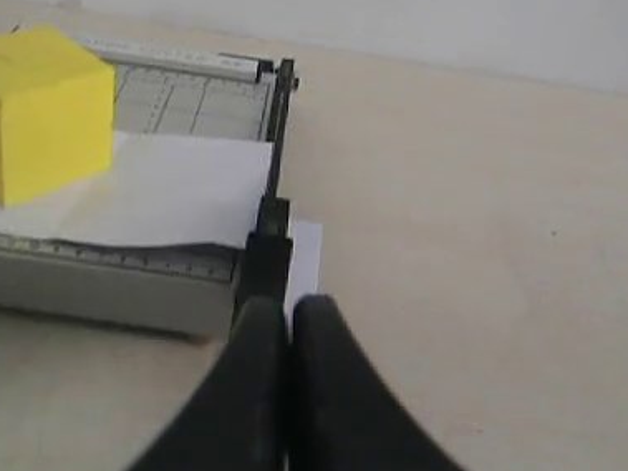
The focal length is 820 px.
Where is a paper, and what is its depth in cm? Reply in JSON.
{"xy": [174, 188], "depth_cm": 42.9}
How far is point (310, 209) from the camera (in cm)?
49.5
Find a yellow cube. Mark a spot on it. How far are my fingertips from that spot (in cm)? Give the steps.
Where the fingertips would meet: at (290, 358), depth ≈ 12.1 cm
Yellow cube: at (27, 97), depth ≈ 38.0 cm
Forward = object depth - fingertip depth = 38.0 - 12.1 = 25.9 cm
Right of the fingertips ≈ -12.2 cm
Down from the fingertips ≈ -4.7 cm
Distance = sqrt(forward^2 + right^2 + down^2) = sqrt(25.9^2 + (-12.2)^2 + (-4.7)^2) = 29.0 cm
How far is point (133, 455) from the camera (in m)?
0.333
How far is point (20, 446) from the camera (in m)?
0.329
